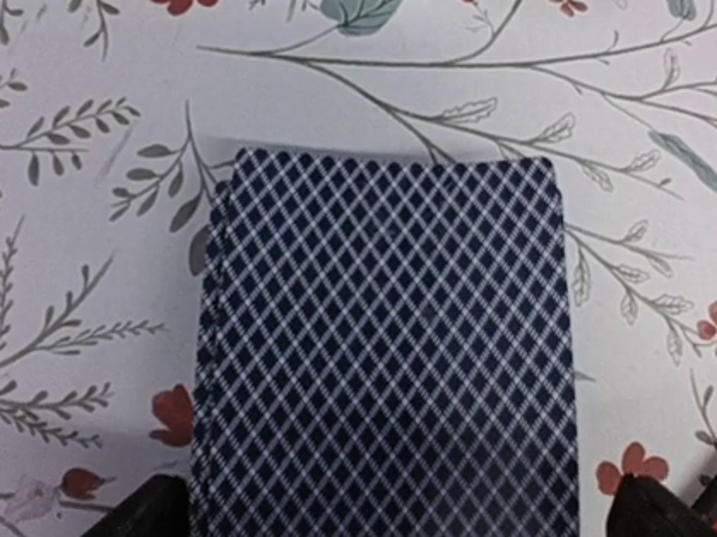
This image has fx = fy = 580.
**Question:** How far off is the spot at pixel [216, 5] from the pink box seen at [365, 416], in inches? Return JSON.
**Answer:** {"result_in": null}

